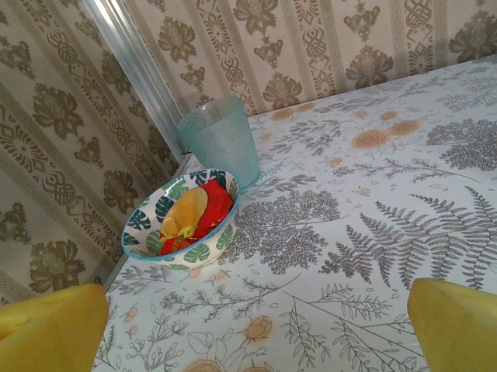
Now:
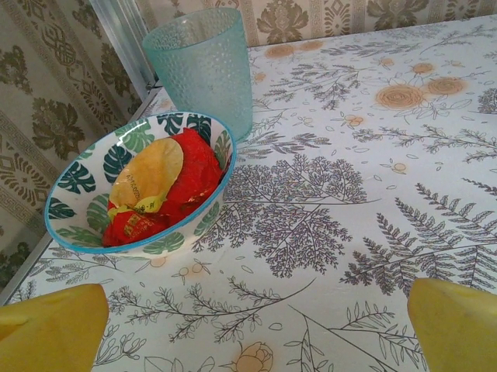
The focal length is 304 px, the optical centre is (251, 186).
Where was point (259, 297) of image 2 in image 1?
[263, 289]
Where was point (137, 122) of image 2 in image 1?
[177, 179]
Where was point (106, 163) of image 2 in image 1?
[157, 209]
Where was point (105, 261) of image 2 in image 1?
[158, 277]
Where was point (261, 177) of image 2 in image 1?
[266, 210]
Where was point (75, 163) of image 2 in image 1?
[137, 210]
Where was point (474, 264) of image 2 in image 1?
[410, 251]
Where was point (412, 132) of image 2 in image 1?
[376, 164]
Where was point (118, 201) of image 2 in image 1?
[166, 232]
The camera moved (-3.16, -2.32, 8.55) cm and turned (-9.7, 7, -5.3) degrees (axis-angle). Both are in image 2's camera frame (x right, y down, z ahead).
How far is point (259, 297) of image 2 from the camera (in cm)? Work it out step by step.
Same point in image 1: (263, 289)
Lens distortion: small
Without the rotation = (263, 289) rotated by (9.7, -7, 5.3) degrees = (219, 234)
Parallax in y = 234 − 297 = -63 px
Pixels from centre = 234 − 186 = 48 px
Depth = (focal length × move down − pixels from centre × move ahead) ÷ parallax = (304 × (-2.32) − 48 × 8.55) ÷ (-63) = (-705.28 − 410.4) ÷ (-63) = -1115.68 ÷ (-63) = 17.7 cm
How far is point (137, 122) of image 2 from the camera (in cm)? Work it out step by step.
Same point in image 1: (177, 179)
Lens distortion: small
Without the rotation = (177, 179) rotated by (9.7, -7, 5.3) degrees = (138, 116)
Parallax in y = 116 − 122 = -6 px, too small to triangulate
Depth by eye ≈ 23.0 cm
